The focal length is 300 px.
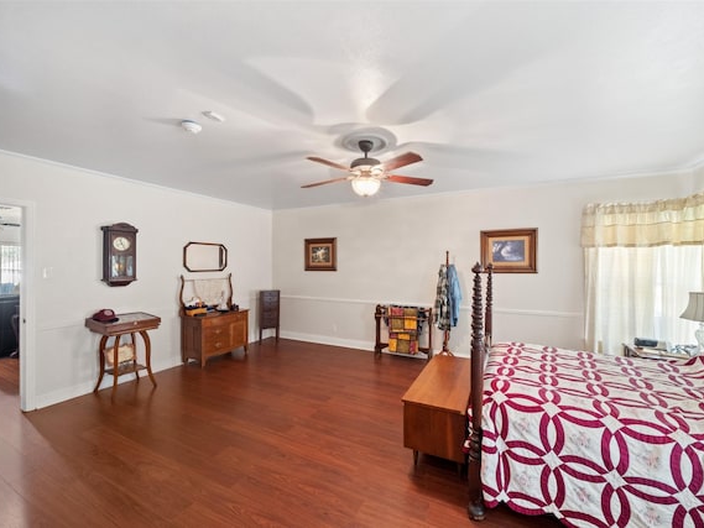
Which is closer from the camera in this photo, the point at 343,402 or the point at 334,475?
the point at 334,475

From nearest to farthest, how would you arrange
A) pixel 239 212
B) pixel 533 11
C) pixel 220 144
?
pixel 533 11, pixel 220 144, pixel 239 212

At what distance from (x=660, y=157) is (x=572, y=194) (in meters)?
0.92

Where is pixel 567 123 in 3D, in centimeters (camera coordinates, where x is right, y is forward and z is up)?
(162, 224, 106)

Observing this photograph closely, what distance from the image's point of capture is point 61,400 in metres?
3.31

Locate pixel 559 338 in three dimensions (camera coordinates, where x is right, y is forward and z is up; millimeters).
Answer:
(2728, 3910, -974)

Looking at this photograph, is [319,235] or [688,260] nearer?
[688,260]

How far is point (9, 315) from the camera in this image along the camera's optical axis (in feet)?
15.8

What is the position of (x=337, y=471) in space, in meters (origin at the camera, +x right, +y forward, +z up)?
(-0.10, 2.18, -1.49)

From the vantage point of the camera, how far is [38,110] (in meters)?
2.14

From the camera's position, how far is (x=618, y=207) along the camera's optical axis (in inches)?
138

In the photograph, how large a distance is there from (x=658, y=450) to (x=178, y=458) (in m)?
3.02

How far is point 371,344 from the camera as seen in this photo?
17.0ft

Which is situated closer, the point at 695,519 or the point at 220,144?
the point at 695,519

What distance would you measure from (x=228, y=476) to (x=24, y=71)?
2.73m

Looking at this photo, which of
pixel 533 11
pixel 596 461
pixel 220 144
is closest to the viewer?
pixel 533 11

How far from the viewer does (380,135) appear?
2432 millimetres

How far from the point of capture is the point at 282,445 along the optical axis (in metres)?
2.50

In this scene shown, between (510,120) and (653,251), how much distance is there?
264 cm

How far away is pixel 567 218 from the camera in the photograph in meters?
3.85

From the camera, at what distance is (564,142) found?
2619 millimetres

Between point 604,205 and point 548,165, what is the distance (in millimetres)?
1042

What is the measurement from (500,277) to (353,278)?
2367mm
